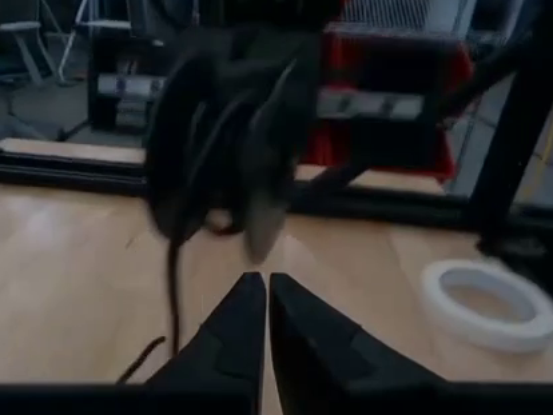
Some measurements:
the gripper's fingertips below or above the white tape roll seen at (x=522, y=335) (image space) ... above
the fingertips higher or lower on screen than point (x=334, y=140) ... lower
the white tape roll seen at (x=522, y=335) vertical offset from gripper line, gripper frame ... down by 6 inches
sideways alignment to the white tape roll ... right by 9 inches
